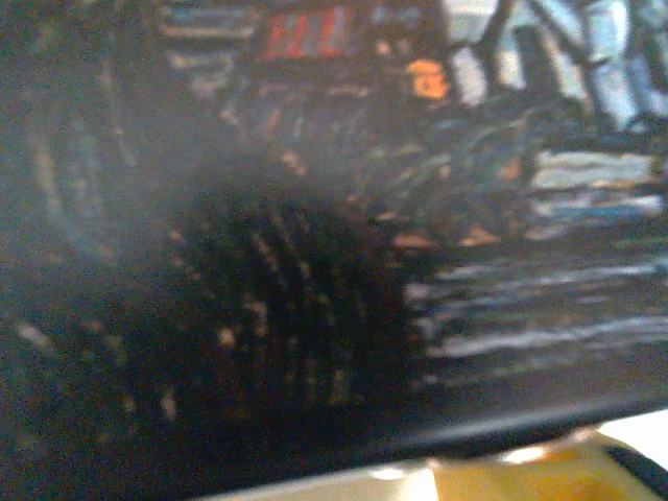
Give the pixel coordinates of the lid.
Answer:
(344,210)

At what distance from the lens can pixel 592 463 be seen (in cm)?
5.9

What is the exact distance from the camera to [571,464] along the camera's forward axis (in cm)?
6.0

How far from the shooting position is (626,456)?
6.2 centimetres

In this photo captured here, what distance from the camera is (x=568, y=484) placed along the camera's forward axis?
0.06 m

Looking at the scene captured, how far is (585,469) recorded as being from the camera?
0.06 m

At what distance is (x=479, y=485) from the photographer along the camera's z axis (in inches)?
2.41

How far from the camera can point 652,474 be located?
2.27 inches

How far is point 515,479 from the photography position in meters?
0.06
